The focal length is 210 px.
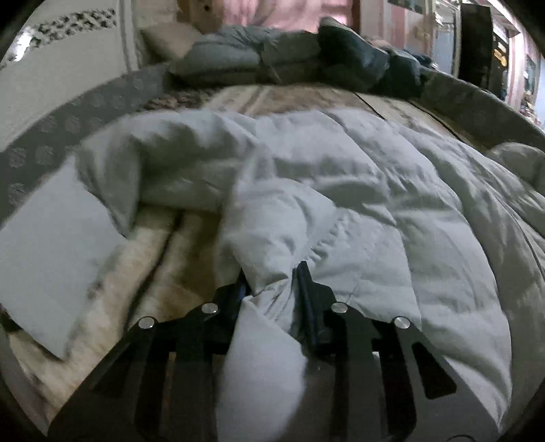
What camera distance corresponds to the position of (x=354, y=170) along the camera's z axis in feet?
0.644

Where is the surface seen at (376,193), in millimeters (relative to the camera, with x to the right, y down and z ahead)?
(100, -23, 185)

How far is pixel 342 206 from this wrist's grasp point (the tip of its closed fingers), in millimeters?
97

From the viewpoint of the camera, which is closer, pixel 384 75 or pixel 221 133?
pixel 221 133

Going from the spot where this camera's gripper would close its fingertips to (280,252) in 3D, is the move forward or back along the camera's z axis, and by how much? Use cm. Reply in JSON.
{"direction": "back", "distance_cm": 2.3}

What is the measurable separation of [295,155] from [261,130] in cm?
7.1

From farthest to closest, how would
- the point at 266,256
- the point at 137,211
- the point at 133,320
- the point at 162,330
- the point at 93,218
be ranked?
the point at 137,211
the point at 93,218
the point at 133,320
the point at 266,256
the point at 162,330

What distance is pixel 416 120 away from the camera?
1.798 ft

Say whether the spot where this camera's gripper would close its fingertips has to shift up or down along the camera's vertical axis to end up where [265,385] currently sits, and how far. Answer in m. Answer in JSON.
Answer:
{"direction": "down", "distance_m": 0.019}

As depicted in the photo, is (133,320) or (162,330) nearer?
(162,330)

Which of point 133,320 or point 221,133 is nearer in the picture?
point 133,320

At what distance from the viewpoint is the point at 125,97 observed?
0.712 m

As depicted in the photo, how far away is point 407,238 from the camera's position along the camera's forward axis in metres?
0.157

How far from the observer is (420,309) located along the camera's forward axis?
0.112 metres

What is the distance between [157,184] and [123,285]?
0.416 feet

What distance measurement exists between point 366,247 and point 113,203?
26.4 centimetres

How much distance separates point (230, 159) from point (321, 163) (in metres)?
0.097

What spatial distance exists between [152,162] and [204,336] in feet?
0.711

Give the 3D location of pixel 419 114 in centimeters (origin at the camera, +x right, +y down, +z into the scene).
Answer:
(58.5, -41.2, 61.1)

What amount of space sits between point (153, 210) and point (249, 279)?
217 millimetres

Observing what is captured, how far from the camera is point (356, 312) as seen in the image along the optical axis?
0.231 feet

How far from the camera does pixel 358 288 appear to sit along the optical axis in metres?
0.130

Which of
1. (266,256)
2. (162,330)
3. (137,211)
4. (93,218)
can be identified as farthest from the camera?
(137,211)

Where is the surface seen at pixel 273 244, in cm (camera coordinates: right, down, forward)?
(0.0, 1.4, 11.0)

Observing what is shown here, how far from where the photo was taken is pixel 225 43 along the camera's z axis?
863 mm

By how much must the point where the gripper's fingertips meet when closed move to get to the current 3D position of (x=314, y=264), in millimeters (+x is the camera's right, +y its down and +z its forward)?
(29, -2, 11)

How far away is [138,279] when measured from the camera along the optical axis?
17.9 cm
